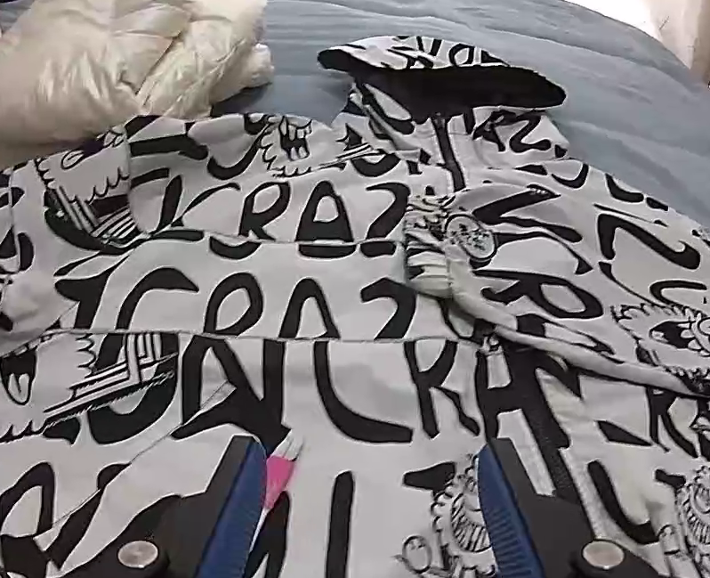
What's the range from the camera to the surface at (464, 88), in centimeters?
68.2 centimeters.
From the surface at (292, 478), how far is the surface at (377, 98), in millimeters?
477 millimeters.
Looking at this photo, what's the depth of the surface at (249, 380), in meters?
0.356 meters.
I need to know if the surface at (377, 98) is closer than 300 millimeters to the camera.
No.
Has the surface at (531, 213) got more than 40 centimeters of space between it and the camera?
Yes.
